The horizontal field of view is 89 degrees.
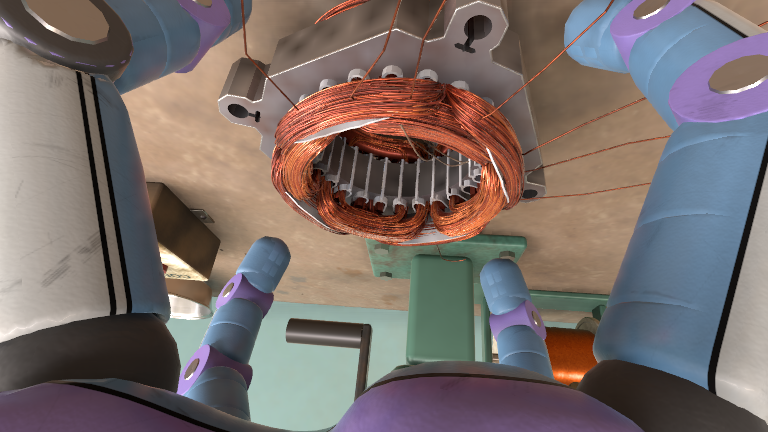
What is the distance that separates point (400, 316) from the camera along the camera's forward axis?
61.6 cm

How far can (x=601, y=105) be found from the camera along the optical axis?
0.202m

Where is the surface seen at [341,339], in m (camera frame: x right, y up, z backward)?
(-0.037, -0.108, -0.341)

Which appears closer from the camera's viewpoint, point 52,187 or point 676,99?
point 52,187

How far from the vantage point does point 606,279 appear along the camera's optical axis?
0.404 metres

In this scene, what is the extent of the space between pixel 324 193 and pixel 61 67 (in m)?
0.137

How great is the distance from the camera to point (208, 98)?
223 mm

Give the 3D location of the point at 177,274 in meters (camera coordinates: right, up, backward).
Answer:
(-0.197, -0.056, -0.372)

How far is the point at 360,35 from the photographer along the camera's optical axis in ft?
0.431

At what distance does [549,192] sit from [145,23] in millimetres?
256

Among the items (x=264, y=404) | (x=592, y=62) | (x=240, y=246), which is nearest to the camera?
(x=592, y=62)

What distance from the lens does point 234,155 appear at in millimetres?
270

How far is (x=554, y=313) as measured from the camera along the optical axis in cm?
52.2

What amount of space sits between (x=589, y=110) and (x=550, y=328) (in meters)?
0.297

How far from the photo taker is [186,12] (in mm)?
96

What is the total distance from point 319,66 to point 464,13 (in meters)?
0.053

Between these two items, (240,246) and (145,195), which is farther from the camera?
(240,246)

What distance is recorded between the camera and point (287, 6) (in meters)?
0.169

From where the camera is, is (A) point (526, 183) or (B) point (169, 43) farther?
(A) point (526, 183)

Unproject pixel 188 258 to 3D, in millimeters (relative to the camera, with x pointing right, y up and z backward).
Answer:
(-174, -38, -348)

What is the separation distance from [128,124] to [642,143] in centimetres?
24.8

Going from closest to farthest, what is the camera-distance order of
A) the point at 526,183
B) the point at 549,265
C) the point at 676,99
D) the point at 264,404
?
the point at 676,99 < the point at 526,183 < the point at 549,265 < the point at 264,404

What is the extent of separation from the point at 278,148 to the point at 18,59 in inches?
4.25
